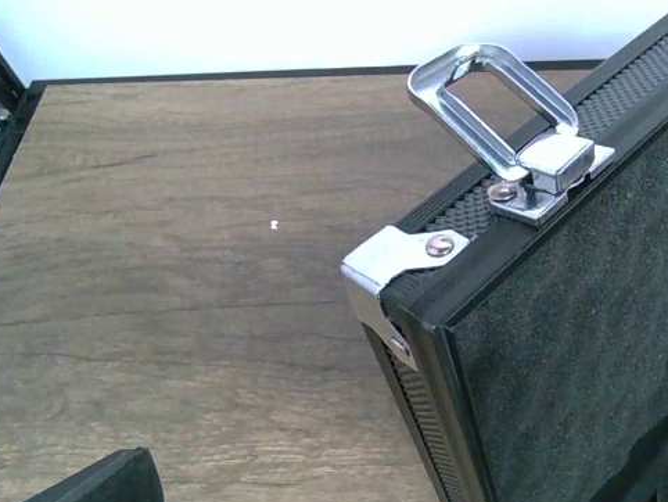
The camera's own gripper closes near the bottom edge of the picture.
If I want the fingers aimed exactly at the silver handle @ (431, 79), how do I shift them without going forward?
Jog 0.4cm right and 6.2cm up.
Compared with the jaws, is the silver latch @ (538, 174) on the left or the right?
That's right.
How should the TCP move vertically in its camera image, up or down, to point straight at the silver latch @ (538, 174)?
Up, toward the silver latch @ (538, 174).
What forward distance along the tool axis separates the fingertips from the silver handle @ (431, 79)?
About 5.1cm along the axis.
